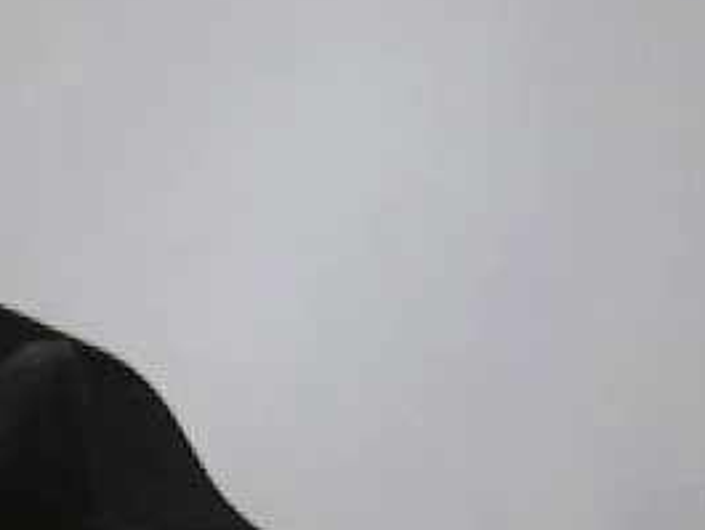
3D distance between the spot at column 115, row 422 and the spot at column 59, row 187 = 68.7 cm
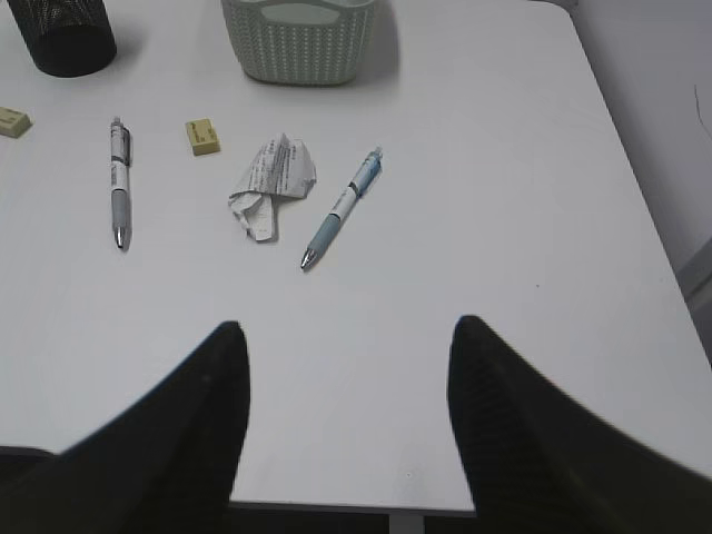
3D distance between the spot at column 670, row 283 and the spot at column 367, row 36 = 32.9 cm
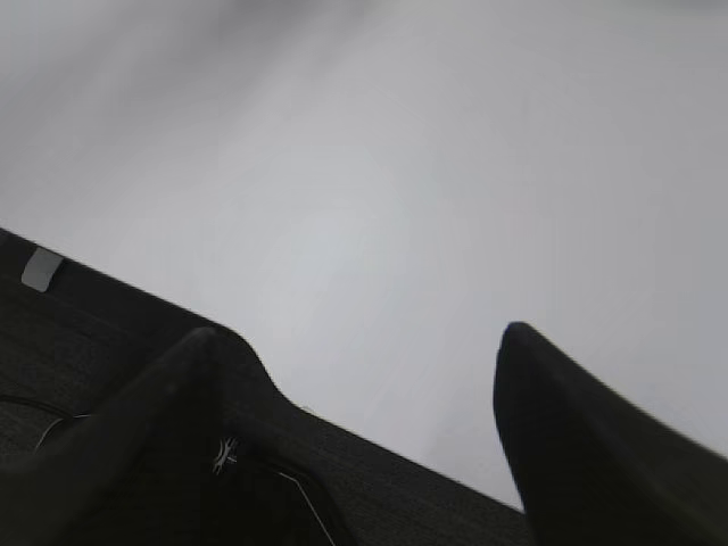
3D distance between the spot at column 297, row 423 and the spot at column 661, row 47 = 78.3 cm
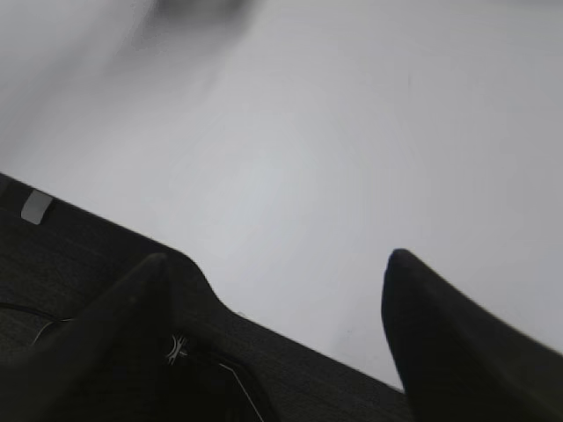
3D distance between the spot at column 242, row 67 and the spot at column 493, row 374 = 35.7 cm
